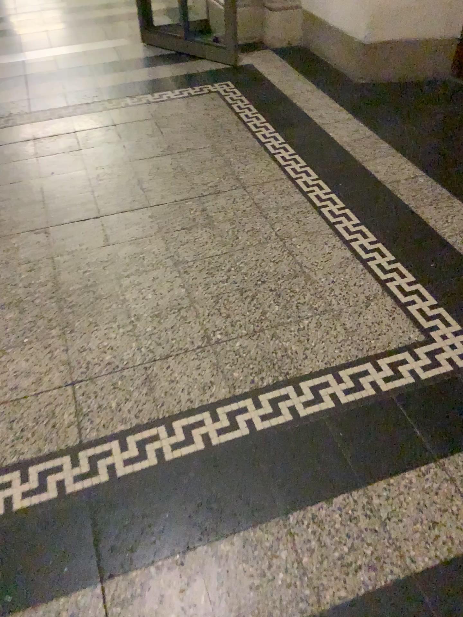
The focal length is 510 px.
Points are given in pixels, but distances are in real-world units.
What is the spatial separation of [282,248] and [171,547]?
3.56ft

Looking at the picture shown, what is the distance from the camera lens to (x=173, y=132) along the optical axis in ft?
8.46

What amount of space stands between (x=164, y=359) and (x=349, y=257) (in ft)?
2.48

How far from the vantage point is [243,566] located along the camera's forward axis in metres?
1.07

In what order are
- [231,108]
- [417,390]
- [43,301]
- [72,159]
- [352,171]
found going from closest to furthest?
[417,390] → [43,301] → [352,171] → [72,159] → [231,108]

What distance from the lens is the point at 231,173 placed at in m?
2.26

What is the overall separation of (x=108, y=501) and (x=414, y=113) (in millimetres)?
2385

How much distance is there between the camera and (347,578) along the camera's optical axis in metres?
1.04

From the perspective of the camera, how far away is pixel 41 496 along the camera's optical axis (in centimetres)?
119

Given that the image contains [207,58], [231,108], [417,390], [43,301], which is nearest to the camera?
[417,390]

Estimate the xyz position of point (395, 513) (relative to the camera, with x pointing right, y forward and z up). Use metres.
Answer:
(0.37, 1.13, -0.47)

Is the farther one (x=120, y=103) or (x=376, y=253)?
(x=120, y=103)

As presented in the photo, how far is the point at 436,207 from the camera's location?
6.57 feet

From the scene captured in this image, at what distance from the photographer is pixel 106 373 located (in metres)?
1.46

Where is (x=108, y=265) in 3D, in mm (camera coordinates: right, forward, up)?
(-432, 1812, 130)

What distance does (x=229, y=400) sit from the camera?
4.51 ft

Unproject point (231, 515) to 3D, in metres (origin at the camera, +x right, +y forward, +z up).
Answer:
(0.00, 1.14, -0.48)

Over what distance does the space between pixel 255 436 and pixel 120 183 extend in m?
1.38

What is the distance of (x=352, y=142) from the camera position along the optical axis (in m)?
2.44

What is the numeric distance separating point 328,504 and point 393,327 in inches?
23.7

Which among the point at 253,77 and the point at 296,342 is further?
the point at 253,77

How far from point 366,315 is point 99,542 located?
0.98 meters

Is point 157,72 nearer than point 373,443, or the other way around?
point 373,443
